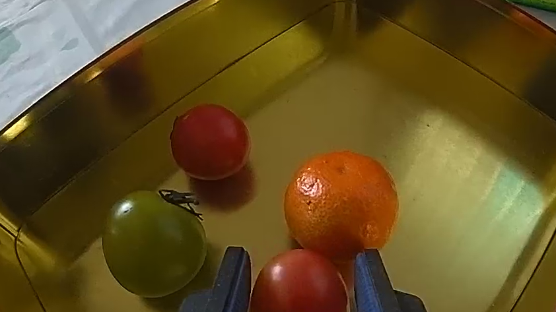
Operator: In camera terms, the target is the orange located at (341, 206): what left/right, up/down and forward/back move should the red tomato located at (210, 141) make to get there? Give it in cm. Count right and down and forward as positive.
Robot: [4.7, 2.1, -2.5]
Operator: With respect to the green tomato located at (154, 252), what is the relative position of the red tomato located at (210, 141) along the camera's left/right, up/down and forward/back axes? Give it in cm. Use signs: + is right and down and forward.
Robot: [1.3, -3.6, 3.0]
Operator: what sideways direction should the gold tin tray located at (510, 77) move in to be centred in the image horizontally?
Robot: left
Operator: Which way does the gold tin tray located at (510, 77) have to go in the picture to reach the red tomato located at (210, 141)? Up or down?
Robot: down
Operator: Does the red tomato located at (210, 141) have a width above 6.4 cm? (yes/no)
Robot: No.
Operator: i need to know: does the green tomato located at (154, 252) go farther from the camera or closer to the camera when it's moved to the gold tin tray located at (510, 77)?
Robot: farther
